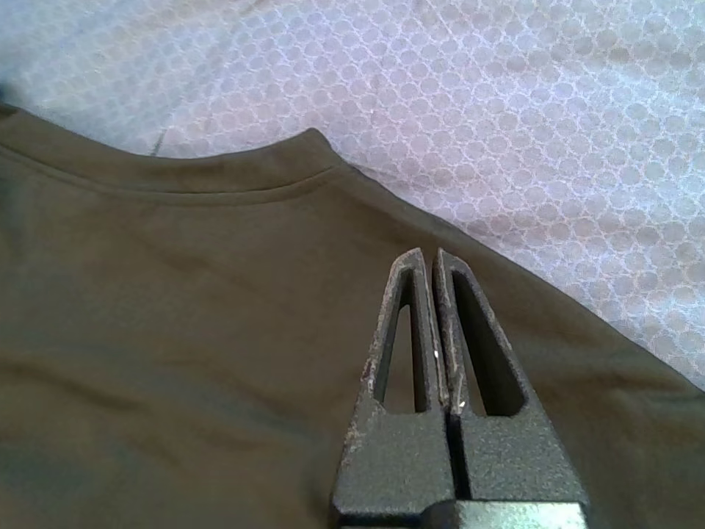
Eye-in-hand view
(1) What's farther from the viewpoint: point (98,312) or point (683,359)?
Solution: point (98,312)
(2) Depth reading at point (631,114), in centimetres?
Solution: 15.8 centimetres
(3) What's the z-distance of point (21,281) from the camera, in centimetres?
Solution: 21.1 centimetres
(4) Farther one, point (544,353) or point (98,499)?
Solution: point (98,499)
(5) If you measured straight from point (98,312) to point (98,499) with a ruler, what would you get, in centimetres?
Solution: 7.1 centimetres
